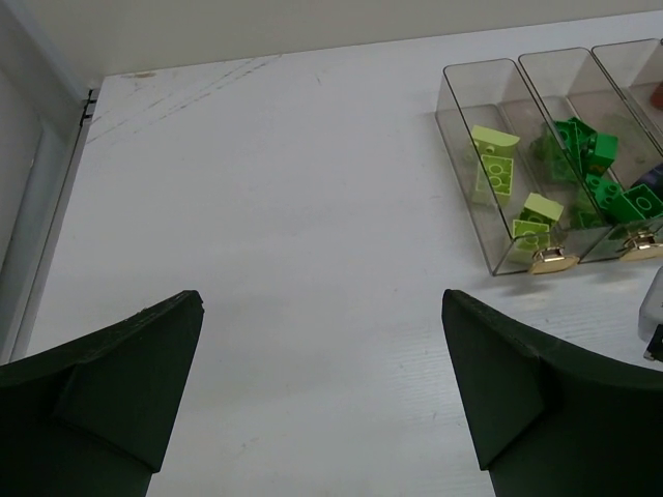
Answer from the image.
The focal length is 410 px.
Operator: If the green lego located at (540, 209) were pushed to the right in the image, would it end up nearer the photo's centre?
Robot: no
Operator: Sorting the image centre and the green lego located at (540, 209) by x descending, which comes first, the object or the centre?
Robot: the object
